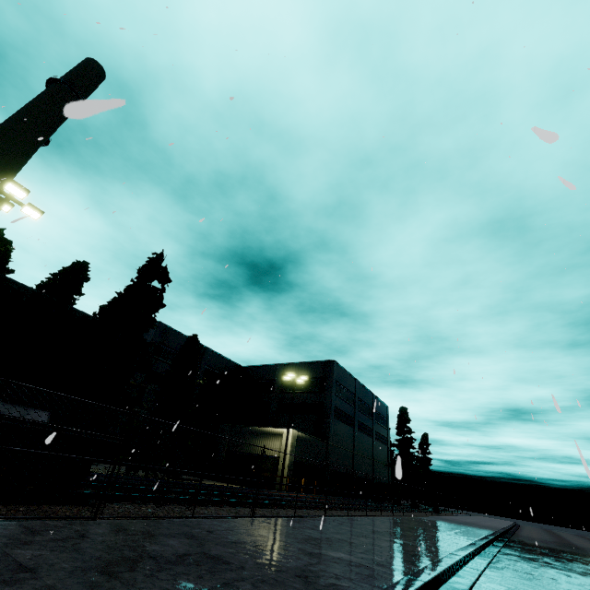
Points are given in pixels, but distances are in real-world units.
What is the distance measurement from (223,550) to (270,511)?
7453 millimetres

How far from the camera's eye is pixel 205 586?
11.2ft

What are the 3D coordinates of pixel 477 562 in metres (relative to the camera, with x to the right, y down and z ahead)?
(5.51, 8.06, 8.88)

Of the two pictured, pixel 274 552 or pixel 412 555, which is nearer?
pixel 274 552

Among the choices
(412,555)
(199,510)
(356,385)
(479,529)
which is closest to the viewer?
(412,555)

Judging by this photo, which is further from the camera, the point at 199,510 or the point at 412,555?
the point at 199,510

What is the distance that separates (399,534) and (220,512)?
260 inches

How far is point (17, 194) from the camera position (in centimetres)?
1248

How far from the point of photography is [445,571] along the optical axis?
20.5 ft

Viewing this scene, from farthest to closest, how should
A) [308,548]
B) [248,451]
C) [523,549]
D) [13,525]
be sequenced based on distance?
[248,451], [523,549], [308,548], [13,525]

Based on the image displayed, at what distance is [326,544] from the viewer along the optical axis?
691 centimetres

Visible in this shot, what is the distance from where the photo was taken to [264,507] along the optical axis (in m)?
11.6

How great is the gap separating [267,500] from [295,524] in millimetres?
6656

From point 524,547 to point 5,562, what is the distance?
22.9m

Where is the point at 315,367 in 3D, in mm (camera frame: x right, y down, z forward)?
(2832, 9881, 40281)

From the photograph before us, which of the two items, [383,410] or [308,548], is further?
[383,410]

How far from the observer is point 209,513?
8820 millimetres

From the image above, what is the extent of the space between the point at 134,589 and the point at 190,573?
896 millimetres

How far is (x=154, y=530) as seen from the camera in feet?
18.5

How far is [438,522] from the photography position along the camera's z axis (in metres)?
20.2

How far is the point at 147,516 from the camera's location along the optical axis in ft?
23.0

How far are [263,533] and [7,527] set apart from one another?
16.1ft

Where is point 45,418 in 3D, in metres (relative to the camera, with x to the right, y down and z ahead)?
(-5.52, 2.74, 6.53)
